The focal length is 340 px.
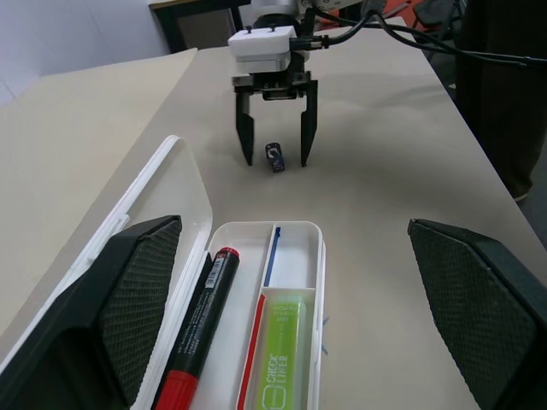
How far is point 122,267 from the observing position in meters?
0.066

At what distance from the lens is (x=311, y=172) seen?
336 mm

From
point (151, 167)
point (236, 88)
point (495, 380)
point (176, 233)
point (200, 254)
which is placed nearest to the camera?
point (495, 380)

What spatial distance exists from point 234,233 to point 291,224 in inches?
1.98

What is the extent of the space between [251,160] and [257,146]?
3.6 centimetres

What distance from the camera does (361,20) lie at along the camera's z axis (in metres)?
0.306

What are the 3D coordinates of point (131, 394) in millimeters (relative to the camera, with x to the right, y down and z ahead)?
(-29, 39, 68)

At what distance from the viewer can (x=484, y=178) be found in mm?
297

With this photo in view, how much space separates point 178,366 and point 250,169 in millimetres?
209

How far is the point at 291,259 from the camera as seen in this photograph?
0.262 metres

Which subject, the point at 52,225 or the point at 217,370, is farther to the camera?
the point at 52,225

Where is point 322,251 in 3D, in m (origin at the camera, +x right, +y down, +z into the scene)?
(0.037, 0.034, 0.250)

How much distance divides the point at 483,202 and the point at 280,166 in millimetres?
183

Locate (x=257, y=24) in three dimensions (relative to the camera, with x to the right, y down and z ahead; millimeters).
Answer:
(-14, -167, 306)

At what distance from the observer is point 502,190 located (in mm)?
284

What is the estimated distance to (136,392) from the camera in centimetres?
7.0

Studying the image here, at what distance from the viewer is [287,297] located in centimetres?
22.6

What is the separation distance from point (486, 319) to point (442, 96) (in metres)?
0.415

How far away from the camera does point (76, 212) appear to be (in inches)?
13.77

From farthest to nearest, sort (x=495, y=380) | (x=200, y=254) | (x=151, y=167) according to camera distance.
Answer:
(x=200, y=254) → (x=151, y=167) → (x=495, y=380)

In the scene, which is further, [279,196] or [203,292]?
[279,196]

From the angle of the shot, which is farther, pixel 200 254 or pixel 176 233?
pixel 200 254

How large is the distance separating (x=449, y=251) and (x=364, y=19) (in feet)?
0.970
